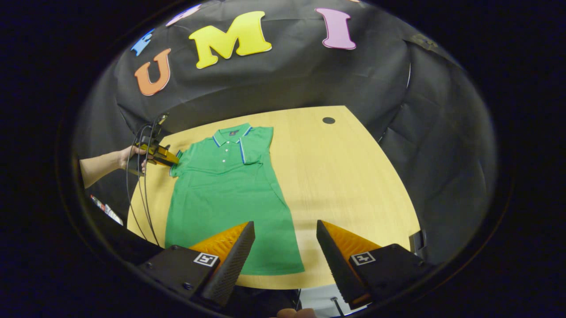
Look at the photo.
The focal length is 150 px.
[INFO] pixel (292, 255) or the green shirt seen at (225, 199) in front: pixel (292, 255)
[INFO] pixel (269, 239) distance to camera (millimeters): 262
[INFO] pixel (197, 236) ↔ the green shirt seen at (225, 199) distance (millimeters): 147
[INFO] the sleeve cuff seen at (173, 172) distance from viewpoint (millimeters): 447
[INFO] pixel (326, 228) vs pixel (299, 209) closest: pixel (326, 228)
[INFO] farther from viewpoint pixel (197, 236) vs pixel (244, 83): pixel (244, 83)
[INFO] dist pixel (292, 255) to the sleeve cuff seen at (173, 172) (millimeters): 543
